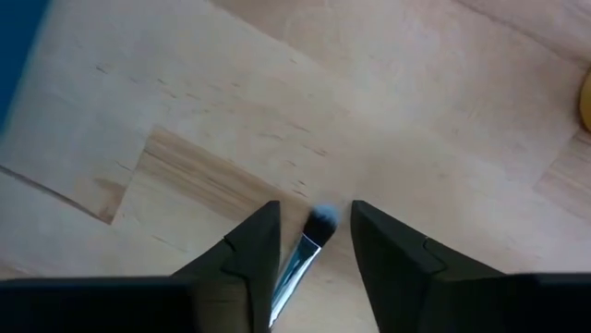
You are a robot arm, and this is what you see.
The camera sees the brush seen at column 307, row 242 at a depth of 11.2 centimetres.
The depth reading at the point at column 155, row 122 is 10.3 centimetres.
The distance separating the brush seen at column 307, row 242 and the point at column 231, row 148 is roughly 4.4 centimetres.
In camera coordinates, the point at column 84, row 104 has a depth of 10.2 centimetres.
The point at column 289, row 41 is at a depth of 9.7 centimetres.
